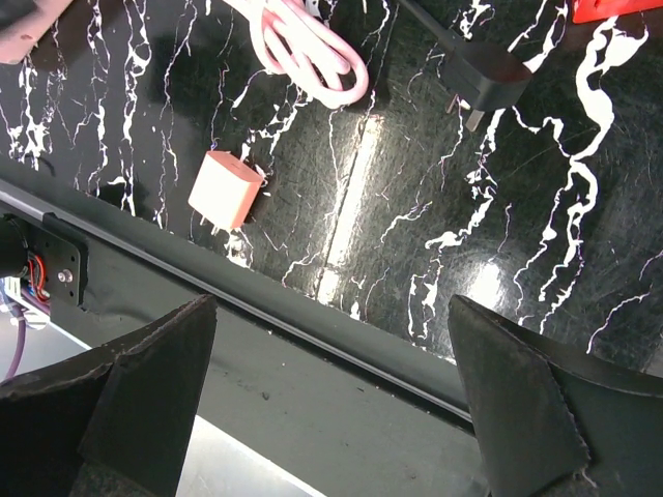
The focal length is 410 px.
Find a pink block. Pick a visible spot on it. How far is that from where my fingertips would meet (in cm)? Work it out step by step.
Where the fingertips would meet: at (330, 305), depth ≈ 14.9 cm
Pink block: at (226, 185), depth ≈ 28.5 cm
Forward = object depth - fingertip depth = 28.5 - 14.9 = 13.6 cm
Right of the fingertips ≈ -7.5 cm
Down from the fingertips ≈ -6.6 cm
Total distance = √(forward² + right² + down²) = √(13.6² + (-7.5)² + (-6.6)²) = 16.9 cm
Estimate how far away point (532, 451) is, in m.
0.09
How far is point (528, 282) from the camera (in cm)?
24.2
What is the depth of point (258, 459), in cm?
36.1
